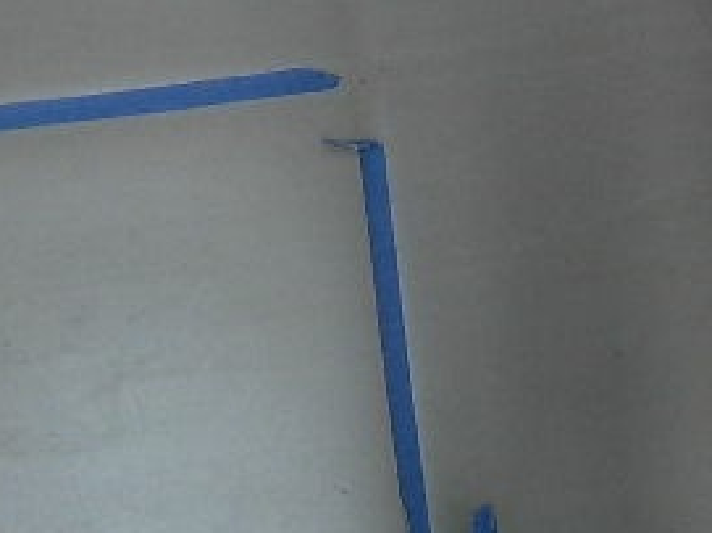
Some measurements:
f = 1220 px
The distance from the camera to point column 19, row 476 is 48.1 cm.
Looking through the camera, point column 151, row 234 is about 48.2 cm away.
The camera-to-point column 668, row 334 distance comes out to 47.6 cm.
